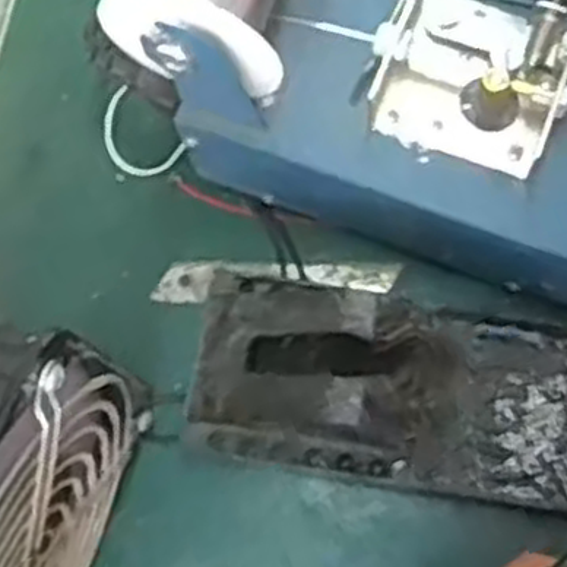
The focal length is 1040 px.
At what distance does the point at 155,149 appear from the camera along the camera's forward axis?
463 mm

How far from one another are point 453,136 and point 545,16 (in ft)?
0.19

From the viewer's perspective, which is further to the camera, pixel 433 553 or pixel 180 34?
pixel 433 553

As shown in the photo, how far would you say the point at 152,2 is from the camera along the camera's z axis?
335mm

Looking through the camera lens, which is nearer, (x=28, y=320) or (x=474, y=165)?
(x=474, y=165)

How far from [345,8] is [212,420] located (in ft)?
0.56

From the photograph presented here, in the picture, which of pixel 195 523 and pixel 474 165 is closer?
pixel 474 165

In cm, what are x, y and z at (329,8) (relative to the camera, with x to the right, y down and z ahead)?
(1.8, -11.1, 41.2)

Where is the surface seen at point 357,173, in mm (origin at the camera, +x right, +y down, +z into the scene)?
(28, -41, 388)

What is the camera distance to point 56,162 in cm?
46.7

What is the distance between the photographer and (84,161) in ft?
1.53

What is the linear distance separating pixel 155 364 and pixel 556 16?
0.21m

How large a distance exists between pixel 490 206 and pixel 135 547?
19.2 centimetres

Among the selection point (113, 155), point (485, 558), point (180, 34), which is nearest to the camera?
point (180, 34)

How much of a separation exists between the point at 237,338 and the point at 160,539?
3.41 inches

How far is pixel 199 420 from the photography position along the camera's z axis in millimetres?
412

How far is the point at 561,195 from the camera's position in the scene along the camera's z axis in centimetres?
37.4

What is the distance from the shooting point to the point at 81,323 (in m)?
0.45

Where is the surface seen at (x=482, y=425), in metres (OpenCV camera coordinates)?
(0.080, 0.057, 0.421)

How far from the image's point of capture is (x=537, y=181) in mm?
375

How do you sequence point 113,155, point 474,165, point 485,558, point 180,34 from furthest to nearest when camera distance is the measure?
1. point 113,155
2. point 485,558
3. point 474,165
4. point 180,34

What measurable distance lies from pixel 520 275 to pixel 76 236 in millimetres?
190

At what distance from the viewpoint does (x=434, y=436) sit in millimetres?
421
